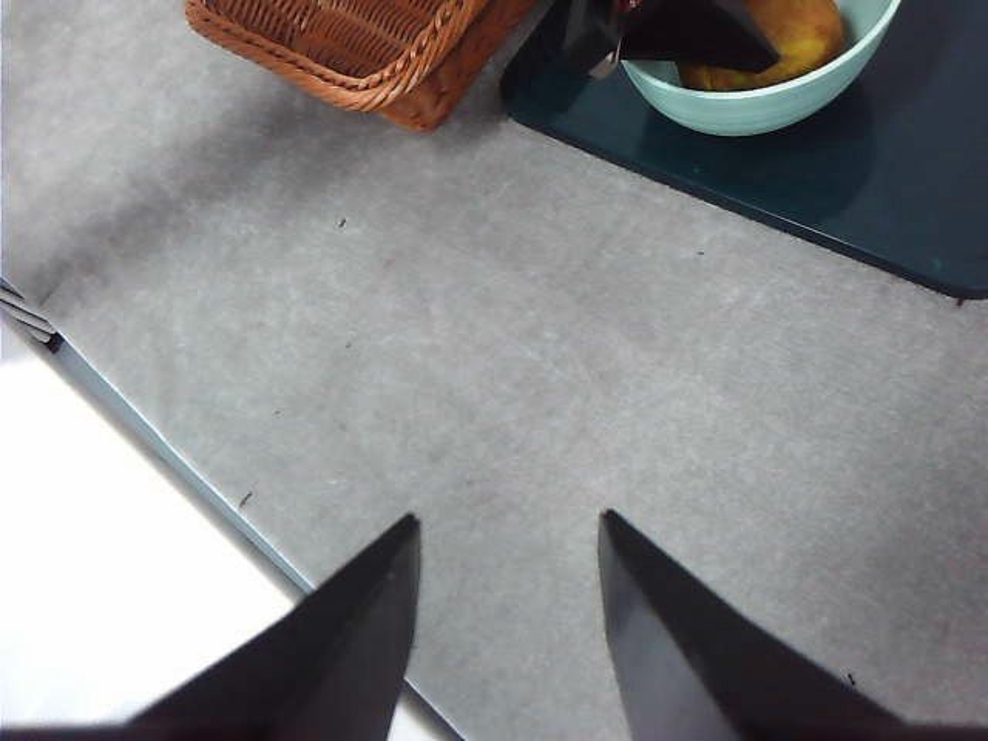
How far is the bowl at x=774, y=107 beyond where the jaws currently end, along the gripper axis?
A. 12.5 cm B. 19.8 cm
B.
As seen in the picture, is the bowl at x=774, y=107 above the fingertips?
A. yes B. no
A.
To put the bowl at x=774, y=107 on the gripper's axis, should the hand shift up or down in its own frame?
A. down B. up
B.
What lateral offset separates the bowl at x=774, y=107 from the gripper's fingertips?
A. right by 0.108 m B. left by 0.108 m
A.
